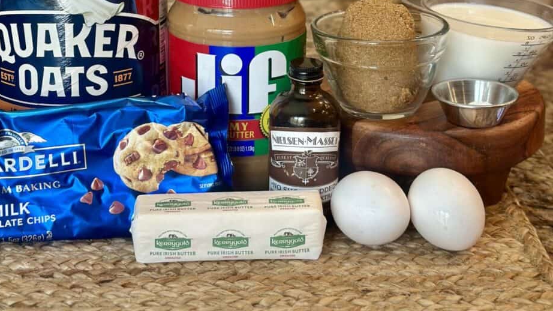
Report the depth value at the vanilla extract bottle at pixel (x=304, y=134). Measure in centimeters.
~86.6 cm.
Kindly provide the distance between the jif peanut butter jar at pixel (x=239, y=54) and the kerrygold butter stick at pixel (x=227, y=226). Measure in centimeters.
~12.0 cm.
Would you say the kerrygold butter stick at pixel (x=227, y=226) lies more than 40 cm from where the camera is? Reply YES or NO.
YES.
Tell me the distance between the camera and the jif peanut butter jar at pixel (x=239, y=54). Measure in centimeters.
~88.3 cm.
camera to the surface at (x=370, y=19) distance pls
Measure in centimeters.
~90.3 cm.
